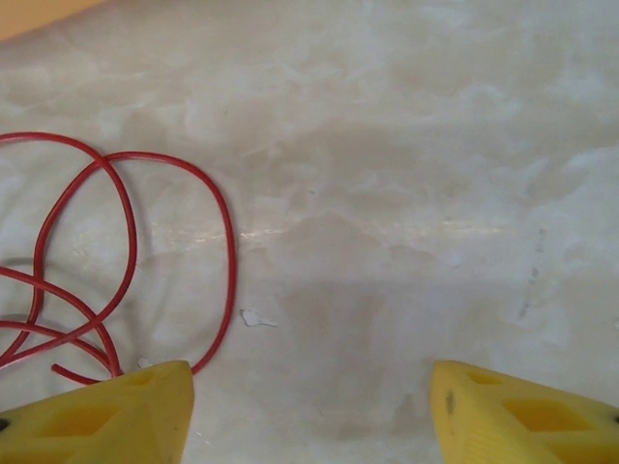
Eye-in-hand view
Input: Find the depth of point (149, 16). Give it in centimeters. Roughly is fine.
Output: 16 centimeters
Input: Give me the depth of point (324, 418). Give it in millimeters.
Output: 165 millimeters
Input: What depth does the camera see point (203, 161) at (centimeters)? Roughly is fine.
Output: 16 centimeters
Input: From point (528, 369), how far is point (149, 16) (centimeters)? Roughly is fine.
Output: 22 centimeters
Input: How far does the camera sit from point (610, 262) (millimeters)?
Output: 155 millimeters
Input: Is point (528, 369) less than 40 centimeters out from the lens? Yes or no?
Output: Yes
